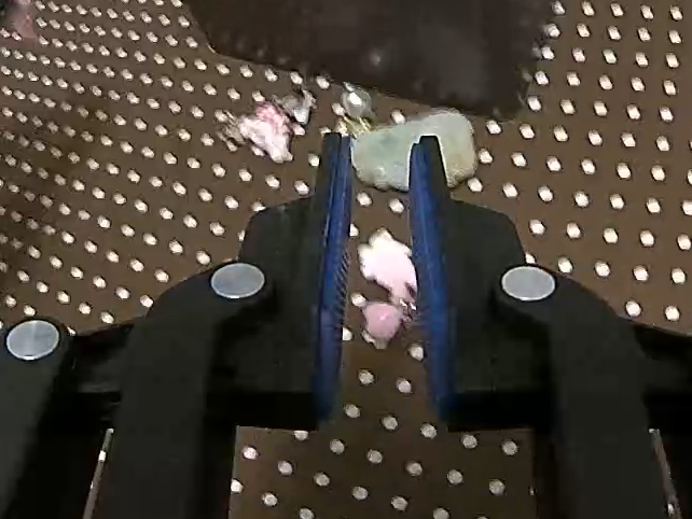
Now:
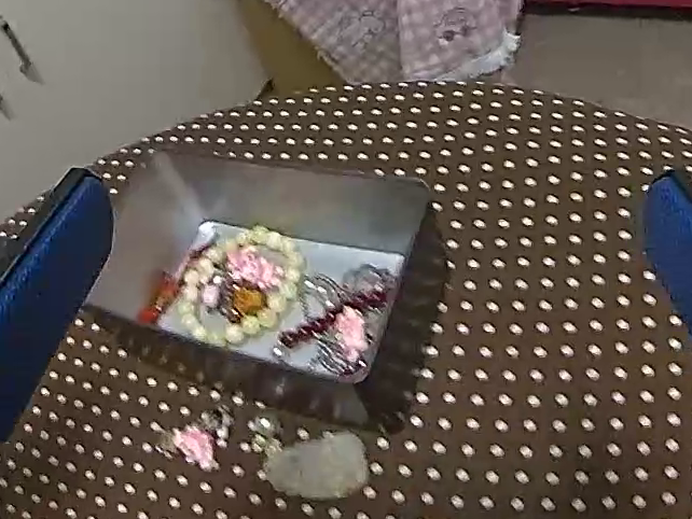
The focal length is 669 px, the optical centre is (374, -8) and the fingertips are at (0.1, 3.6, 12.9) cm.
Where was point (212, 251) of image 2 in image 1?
out of view
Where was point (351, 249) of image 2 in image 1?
out of view
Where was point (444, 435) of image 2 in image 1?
[566, 119]
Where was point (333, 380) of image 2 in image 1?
out of view
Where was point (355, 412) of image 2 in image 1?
[468, 85]
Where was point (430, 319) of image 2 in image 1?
[551, 0]
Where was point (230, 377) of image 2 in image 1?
[321, 49]
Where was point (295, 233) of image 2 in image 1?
out of view
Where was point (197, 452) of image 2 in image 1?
[268, 139]
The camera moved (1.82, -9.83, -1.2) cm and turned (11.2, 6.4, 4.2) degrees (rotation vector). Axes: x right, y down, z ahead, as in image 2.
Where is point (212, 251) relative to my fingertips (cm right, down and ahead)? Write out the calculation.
In image 1: out of view, so can't triangulate
Depth by eye ≈ 32.3 cm
Right of the camera ≈ -8.4 cm
Down from the camera ≈ 13.5 cm
From the fingertips = (right, down, depth) - fingertips = (-8.4, 13.5, 32.3) - (0.1, 3.6, 12.9) = (-8.5, 9.9, 19.4) cm
If I closed now, would that point be between the fingertips? no
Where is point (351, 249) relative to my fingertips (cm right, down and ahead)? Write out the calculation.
In image 1: out of view, so can't triangulate
Depth by eye ≈ 31.6 cm
Right of the camera ≈ -1.1 cm
Down from the camera ≈ 12.8 cm
From the fingertips = (right, down, depth) - fingertips = (-1.1, 12.8, 31.6) - (0.1, 3.6, 12.9) = (-1.2, 9.2, 18.7) cm
If I closed now, would that point be between the fingertips? no
